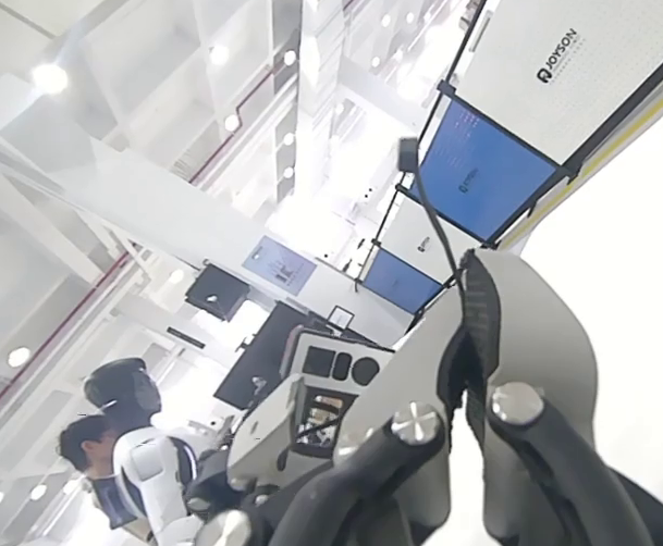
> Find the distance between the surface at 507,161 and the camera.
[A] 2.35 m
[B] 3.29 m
[B] 3.29 m
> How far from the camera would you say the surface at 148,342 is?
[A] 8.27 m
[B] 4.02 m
[A] 8.27 m
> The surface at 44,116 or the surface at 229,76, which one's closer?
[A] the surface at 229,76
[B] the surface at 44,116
[B] the surface at 44,116
